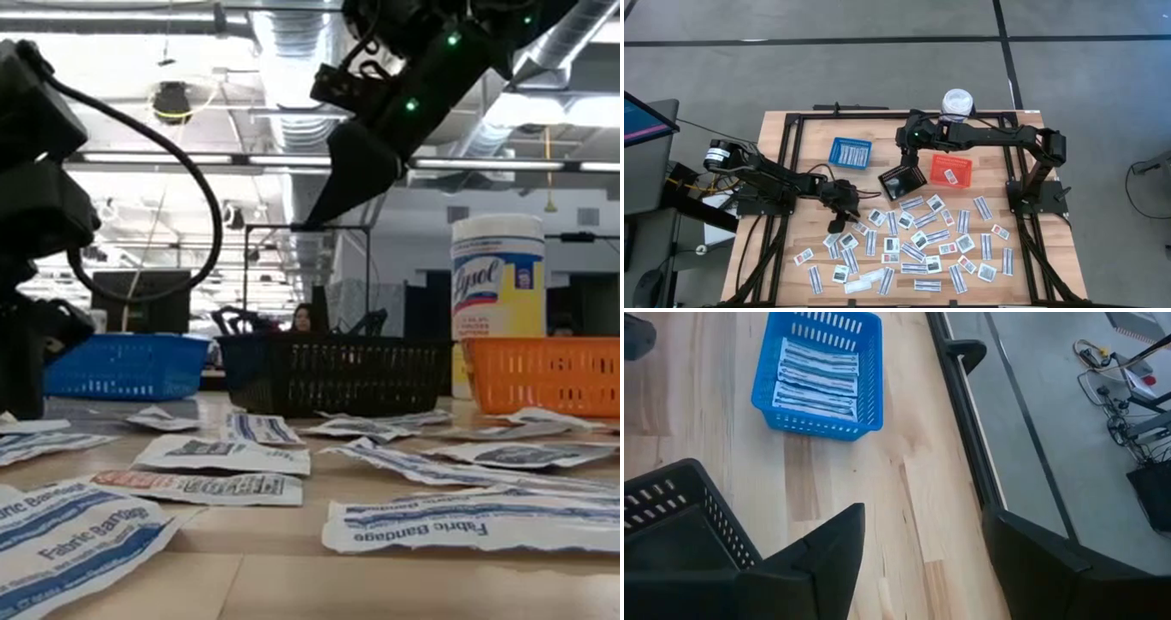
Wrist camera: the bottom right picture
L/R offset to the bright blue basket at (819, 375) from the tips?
Probably 4.0 in to the left.

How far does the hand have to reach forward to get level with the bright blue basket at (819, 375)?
Something like 9.5 in.

